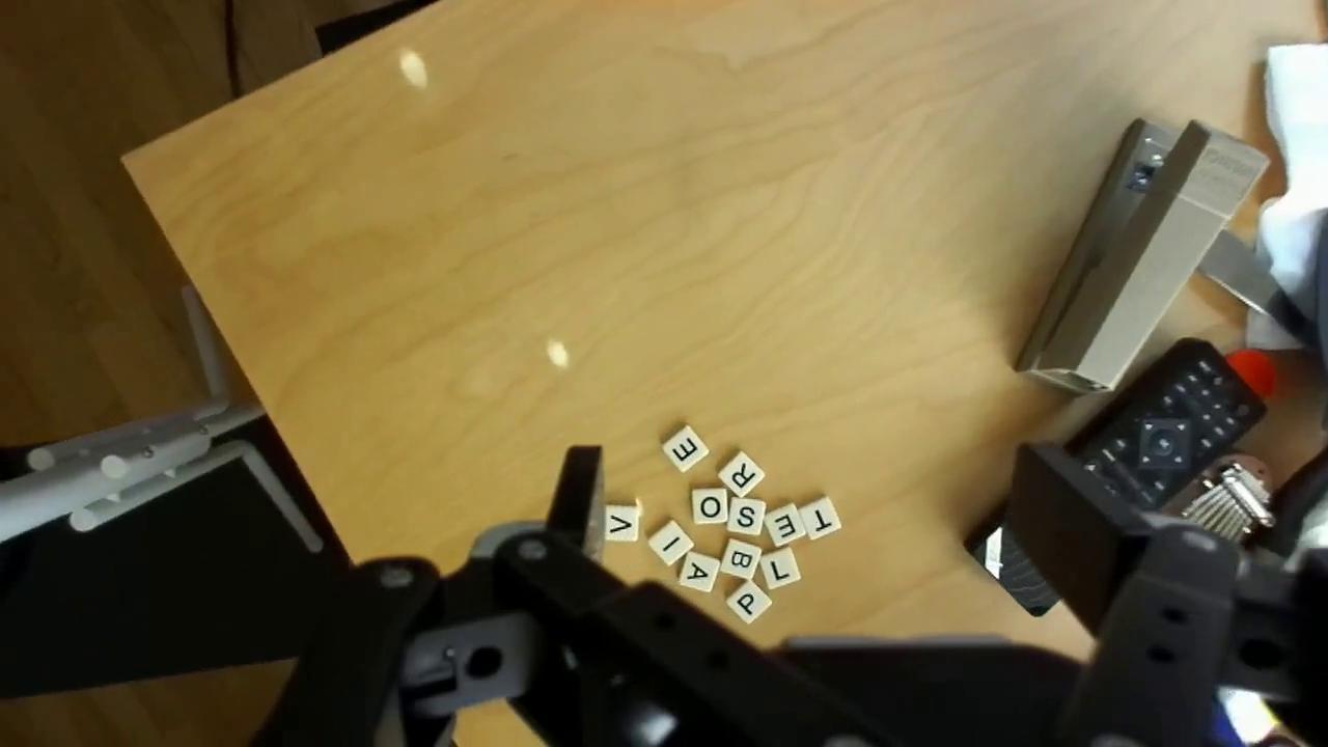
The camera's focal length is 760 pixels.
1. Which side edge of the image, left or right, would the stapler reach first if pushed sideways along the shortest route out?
Right
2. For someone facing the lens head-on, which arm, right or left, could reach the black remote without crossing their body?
Left
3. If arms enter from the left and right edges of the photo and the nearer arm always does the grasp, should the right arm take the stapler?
Yes
